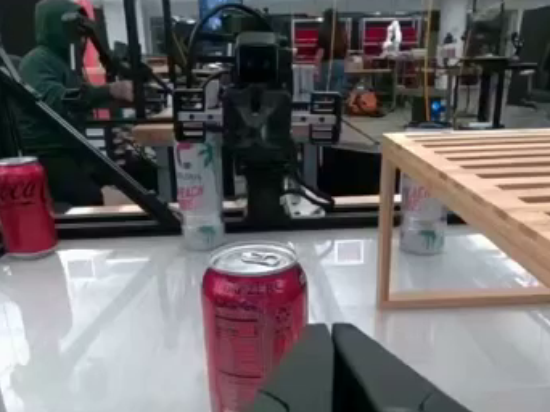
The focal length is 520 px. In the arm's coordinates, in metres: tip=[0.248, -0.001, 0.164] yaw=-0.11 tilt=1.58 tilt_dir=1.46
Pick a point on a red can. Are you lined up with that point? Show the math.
Red can: pixel (253, 327)
Where the gripper would land, going straight down: below the picture
Offset right in the picture ≈ -0.026 m
Offset up in the picture ≈ 0.141 m
Picture right, in the arm's axes = (cos(yaw), sin(yaw)) = (cos(-0.11), sin(-0.11)) = (0.994, -0.110)
Picture up, in the arm's axes = (-sin(yaw), cos(yaw)) = (0.110, 0.994)
Move = offset right × picture right + offset up × picture up = -0.026 × (0.994, -0.110) + 0.141 × (0.110, 0.994) = (-0.010, 0.143) m
Target = tip + move = (0.248, -0.001) + (-0.010, 0.143) = (0.238, 0.142) m
Length of the move = √((-0.010)² + 0.143²) = 0.143 m
Lined up (within 0.02 m)? 0.143 ≥ 0.02, so no
